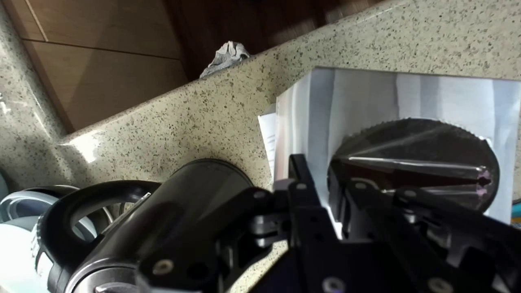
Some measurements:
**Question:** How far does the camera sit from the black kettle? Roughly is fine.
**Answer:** 258mm

